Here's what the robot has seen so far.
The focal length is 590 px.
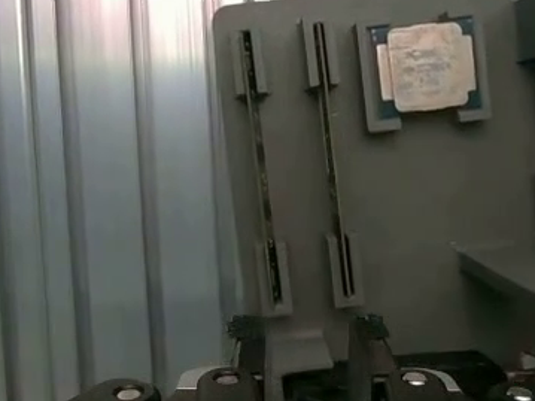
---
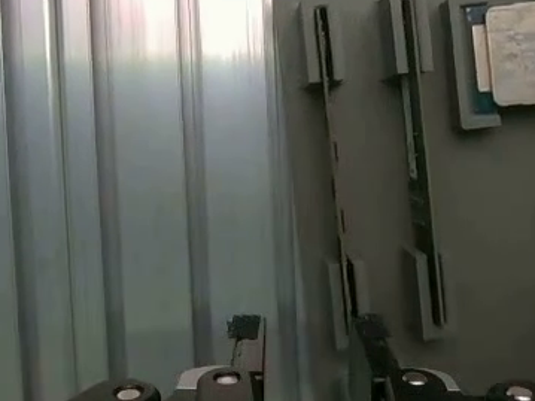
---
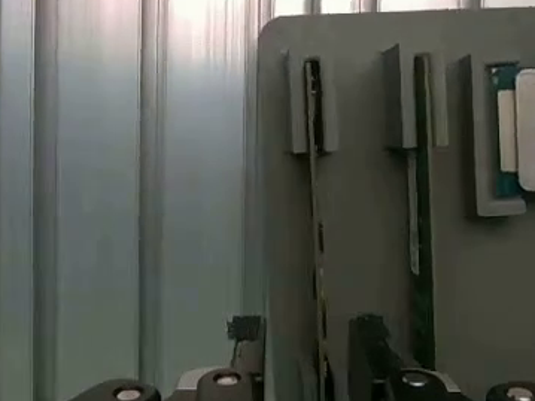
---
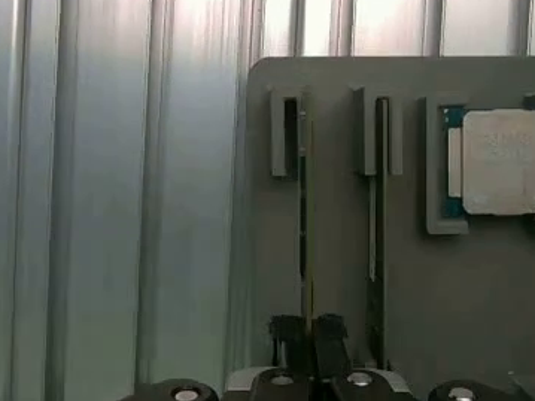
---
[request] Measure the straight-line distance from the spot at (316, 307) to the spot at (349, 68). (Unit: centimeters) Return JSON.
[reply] {"value_cm": 10.4}
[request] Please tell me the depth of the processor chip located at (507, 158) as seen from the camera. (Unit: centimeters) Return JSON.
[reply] {"value_cm": 24.2}
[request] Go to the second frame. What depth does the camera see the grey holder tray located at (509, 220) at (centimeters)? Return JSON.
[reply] {"value_cm": 26.7}
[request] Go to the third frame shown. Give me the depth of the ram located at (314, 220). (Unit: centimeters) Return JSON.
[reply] {"value_cm": 21.1}
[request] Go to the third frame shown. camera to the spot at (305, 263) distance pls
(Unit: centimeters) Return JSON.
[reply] {"value_cm": 21.7}
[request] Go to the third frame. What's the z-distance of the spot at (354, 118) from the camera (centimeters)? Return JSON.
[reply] {"value_cm": 21.3}
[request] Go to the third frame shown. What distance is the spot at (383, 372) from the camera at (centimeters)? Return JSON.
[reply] {"value_cm": 11.6}
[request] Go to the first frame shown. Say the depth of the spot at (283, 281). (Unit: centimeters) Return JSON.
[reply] {"value_cm": 30.0}
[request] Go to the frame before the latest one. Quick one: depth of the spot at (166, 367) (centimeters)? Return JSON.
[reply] {"value_cm": 22.8}
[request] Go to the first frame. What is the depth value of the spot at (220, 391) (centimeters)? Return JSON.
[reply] {"value_cm": 10.4}
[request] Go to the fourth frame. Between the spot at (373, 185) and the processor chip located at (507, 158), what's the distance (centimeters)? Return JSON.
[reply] {"value_cm": 5.6}
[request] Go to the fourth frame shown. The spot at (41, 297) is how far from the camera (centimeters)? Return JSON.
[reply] {"value_cm": 26.3}
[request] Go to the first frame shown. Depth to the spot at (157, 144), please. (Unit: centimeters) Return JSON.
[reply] {"value_cm": 31.6}
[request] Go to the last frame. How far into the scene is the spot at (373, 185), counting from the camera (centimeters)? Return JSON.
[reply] {"value_cm": 24.7}
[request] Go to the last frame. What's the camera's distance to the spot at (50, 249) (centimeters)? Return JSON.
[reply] {"value_cm": 26.1}
